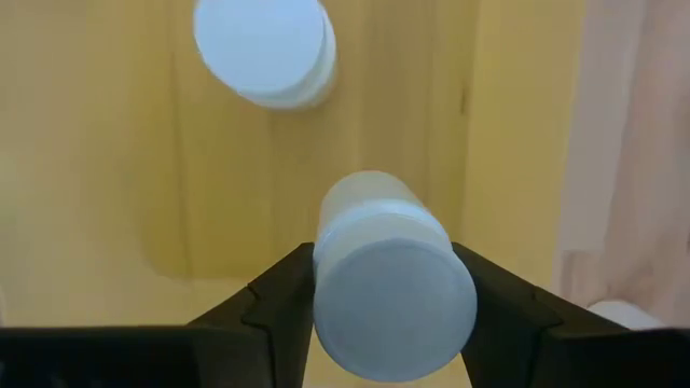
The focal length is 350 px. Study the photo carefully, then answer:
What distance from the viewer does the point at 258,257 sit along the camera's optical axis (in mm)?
185

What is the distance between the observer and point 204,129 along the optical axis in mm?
172

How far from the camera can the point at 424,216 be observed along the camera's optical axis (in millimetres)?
88

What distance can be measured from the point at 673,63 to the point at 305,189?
0.186 meters

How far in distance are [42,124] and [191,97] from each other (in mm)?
76

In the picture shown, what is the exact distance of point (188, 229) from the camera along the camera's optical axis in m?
0.182

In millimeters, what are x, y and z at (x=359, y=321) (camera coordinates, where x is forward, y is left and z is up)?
(77, -3, -27)

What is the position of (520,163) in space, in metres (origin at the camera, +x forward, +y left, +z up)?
(0.175, -0.086, 0.017)

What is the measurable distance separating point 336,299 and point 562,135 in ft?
0.505

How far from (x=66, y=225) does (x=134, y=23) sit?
4.30 inches

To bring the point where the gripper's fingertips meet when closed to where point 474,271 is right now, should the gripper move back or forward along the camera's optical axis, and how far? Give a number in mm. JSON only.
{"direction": "back", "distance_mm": 25}

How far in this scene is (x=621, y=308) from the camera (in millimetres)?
183

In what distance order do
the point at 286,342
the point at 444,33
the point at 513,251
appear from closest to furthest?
the point at 286,342 → the point at 444,33 → the point at 513,251

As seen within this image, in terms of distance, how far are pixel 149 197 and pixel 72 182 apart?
0.040 metres

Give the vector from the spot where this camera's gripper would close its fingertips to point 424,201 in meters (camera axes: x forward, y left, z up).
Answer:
(0.069, -0.028, 0.016)

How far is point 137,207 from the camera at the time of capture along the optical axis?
18.0 centimetres

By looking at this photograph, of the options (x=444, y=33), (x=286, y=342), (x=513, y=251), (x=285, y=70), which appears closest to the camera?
(x=286, y=342)

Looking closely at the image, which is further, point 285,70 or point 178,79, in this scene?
point 178,79

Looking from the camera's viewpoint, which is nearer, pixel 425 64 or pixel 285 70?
pixel 285 70

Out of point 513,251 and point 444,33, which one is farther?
point 513,251

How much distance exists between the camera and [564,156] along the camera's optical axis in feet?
0.571

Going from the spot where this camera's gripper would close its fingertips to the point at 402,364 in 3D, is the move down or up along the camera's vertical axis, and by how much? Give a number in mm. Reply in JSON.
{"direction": "down", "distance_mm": 20}

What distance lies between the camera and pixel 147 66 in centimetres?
16.6

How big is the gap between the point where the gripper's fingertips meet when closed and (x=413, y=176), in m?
0.077

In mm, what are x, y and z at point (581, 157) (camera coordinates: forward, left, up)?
(174, -117, 20)

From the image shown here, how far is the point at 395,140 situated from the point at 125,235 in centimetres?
14.8

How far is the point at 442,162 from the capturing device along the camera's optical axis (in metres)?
0.175
